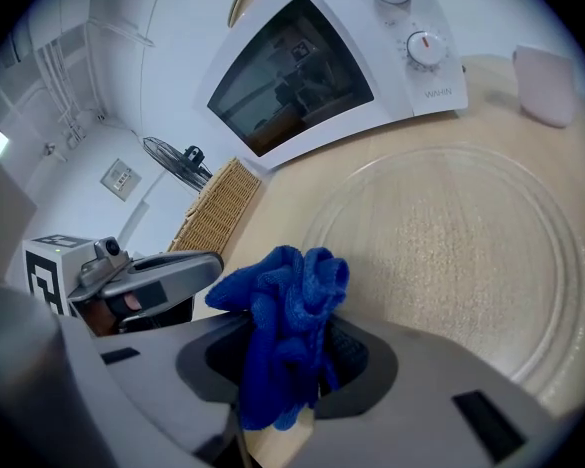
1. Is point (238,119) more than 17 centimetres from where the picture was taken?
Yes
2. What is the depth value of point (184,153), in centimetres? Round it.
96 centimetres
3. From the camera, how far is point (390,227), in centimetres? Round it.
12 centimetres
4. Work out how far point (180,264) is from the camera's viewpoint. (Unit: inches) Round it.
4 inches
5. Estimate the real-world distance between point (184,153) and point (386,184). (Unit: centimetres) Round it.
139 centimetres
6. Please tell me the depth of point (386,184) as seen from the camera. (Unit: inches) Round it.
6 inches
